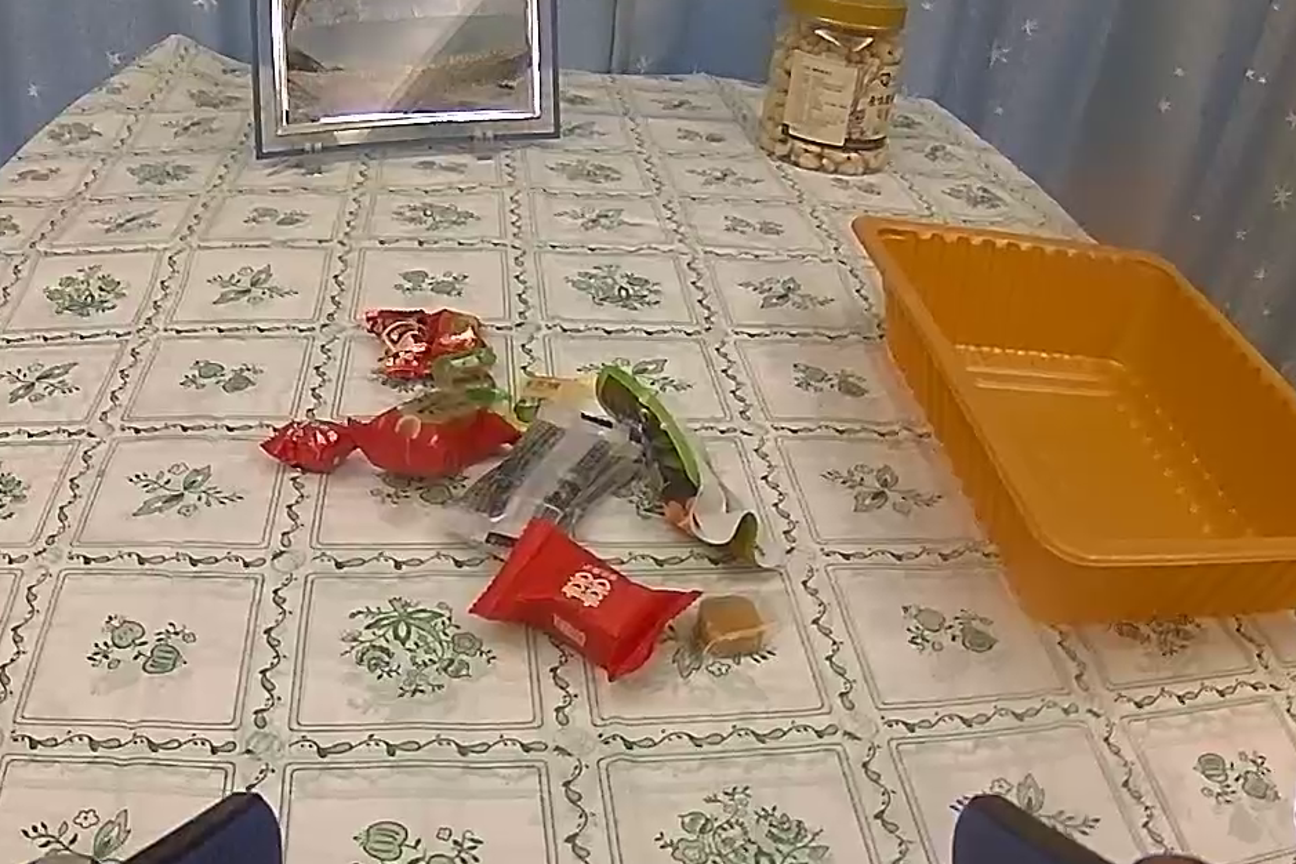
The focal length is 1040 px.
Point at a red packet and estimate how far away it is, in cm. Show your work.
Position in the image: (550, 585)
Endpoints: (504, 564), (658, 637)
Apparent size = sqrt((658 - 504)^2 + (637 - 564)^2) = 170 px
True size ≈ 6.1 cm
Distance = focal length * true size / apparent size = 1040 * 6.1 / 170 = 37.3 cm
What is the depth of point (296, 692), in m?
0.336
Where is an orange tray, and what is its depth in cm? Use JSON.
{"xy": [1140, 468], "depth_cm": 48.9}
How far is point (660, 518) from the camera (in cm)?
42.0
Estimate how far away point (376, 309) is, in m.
0.523
